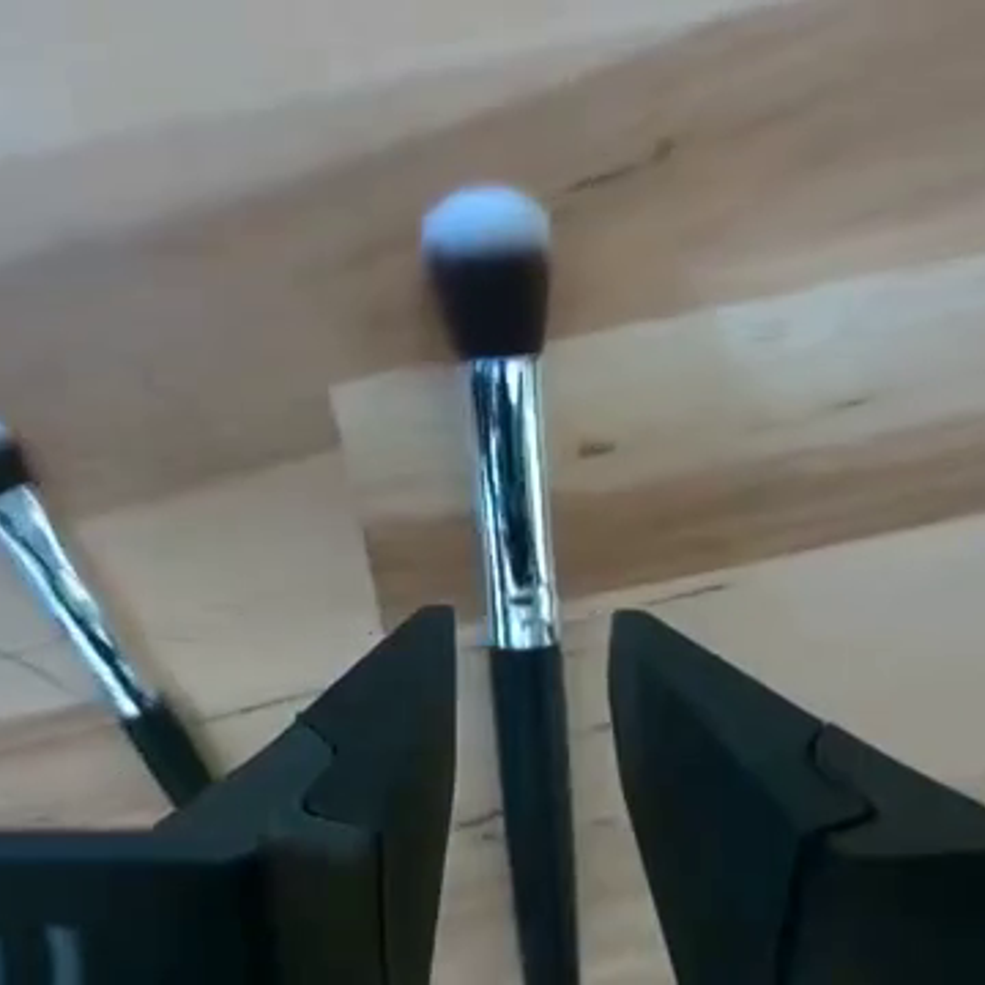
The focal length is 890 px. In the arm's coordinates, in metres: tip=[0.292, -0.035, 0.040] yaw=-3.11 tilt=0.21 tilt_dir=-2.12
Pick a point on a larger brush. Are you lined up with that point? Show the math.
Larger brush: at (504, 548)
Going straight down, the gripper lands at: (506, 583)
Offset right in the picture ≈ -0.001 m
Offset up in the picture ≈ 0.006 m
Picture right, in the arm's axes = (cos(yaw), sin(yaw)) = (cos(-3.11), sin(-3.11)) = (-1.000, -0.032)
Picture up, in the arm's axes = (-sin(yaw), cos(yaw)) = (0.032, -1.000)
Move = offset right · picture right + offset up · picture up = -0.001 · (-1.000, -0.032) + 0.006 · (0.032, -1.000) = (0.001, -0.006) m
Target = tip + move = (0.292, -0.035) + (0.001, -0.006) = (0.293, -0.041) m
Length of the move = √(0.001² + (-0.006)²) = 0.006 m
Lined up (within 0.02 m)? 0.006 < 0.02, so yes
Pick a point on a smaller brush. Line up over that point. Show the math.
Smaller brush: at (56, 581)
Going straight down, the gripper lands at: (506, 583)
Offset right in the picture ≈ -0.074 m
Offset up in the picture ≈ -0.001 m
Picture right, in the arm's axes = (cos(yaw), sin(yaw)) = (cos(-3.11), sin(-3.11)) = (-1.000, -0.032)
Picture up, in the arm's axes = (-sin(yaw), cos(yaw)) = (0.032, -1.000)
Move = offset right · picture right + offset up · picture up = -0.074 · (-1.000, -0.032) + (-0.001) · (0.032, -1.000) = (0.074, 0.003) m
Target = tip + move = (0.292, -0.035) + (0.074, 0.003) = (0.366, -0.032) m
Length of the move = √(0.074² + 0.003²) = 0.074 m
Already lined up (within 0.02 m)? 0.074 ≥ 0.02, so no
